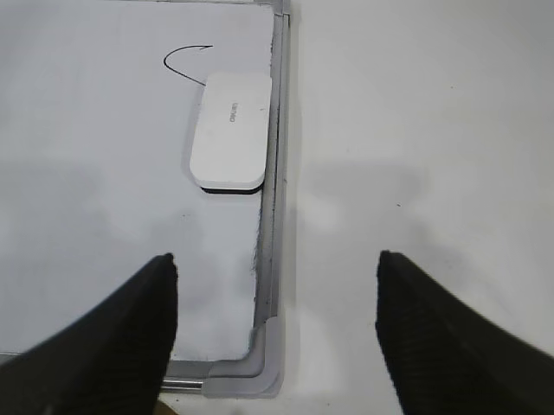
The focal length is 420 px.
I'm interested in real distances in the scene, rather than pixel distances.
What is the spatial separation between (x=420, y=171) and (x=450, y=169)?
0.097ft

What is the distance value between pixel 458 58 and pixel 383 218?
0.251 m

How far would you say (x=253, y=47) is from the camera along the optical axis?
484 millimetres

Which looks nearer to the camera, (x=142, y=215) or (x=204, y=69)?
(x=142, y=215)

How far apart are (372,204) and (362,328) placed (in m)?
0.112

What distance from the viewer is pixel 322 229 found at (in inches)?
14.31

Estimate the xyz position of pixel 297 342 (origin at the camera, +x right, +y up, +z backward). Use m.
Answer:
(0.013, -0.110, -0.311)

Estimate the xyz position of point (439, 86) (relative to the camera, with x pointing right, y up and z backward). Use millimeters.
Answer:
(177, 117, -471)

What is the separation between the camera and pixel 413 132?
0.430 metres

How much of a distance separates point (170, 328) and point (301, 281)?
23.3cm

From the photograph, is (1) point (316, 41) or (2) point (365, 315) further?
(1) point (316, 41)

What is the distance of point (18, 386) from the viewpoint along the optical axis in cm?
6.5

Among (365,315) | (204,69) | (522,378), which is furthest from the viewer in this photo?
(204,69)

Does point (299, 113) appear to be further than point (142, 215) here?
Yes

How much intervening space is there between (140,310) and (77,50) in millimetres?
466

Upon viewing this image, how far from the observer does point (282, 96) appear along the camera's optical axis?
445 mm

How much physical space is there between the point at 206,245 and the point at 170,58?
0.238 metres

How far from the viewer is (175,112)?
42.5 centimetres

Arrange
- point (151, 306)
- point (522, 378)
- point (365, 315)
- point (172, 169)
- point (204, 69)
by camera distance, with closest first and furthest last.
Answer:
1. point (522, 378)
2. point (151, 306)
3. point (365, 315)
4. point (172, 169)
5. point (204, 69)

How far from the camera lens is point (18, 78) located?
0.447 m

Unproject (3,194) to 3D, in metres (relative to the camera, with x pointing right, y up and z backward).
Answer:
(-0.235, -0.002, -0.365)

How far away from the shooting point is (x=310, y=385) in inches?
11.62

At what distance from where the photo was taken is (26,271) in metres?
0.328
